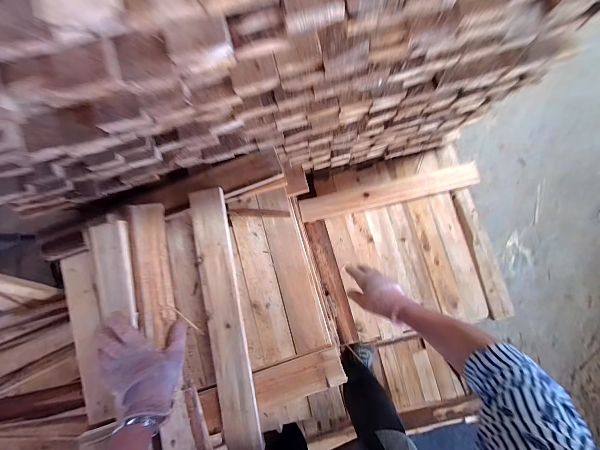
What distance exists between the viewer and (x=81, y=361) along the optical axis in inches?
22.83

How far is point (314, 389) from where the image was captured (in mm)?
505

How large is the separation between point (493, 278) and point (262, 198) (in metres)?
0.659

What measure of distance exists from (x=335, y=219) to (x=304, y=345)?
0.388m

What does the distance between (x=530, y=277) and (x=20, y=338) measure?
282.2cm

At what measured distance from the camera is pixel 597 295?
1955mm

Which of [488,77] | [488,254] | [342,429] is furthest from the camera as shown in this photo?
[342,429]

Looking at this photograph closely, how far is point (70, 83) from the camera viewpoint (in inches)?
9.62

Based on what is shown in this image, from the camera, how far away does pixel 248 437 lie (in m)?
0.487

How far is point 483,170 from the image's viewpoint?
218.4 cm

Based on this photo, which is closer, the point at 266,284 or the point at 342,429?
the point at 266,284

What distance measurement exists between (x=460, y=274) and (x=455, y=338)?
0.398 meters

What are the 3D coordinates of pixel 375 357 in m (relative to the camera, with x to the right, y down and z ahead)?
(0.299, 0.521, 1.109)

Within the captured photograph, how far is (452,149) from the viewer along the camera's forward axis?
82.2cm

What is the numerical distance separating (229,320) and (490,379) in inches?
15.69

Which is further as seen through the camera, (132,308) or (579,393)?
(579,393)

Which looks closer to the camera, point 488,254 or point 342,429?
point 488,254

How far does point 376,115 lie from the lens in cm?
50.4

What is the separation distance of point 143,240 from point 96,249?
0.072 metres

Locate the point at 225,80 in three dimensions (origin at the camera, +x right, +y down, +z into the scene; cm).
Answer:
(-8.5, -16.6, 32.3)

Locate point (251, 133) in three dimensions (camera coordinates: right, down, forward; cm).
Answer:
(-7.9, -14.8, 45.6)

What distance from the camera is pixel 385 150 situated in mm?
763

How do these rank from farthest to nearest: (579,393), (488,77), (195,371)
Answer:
1. (579,393)
2. (195,371)
3. (488,77)
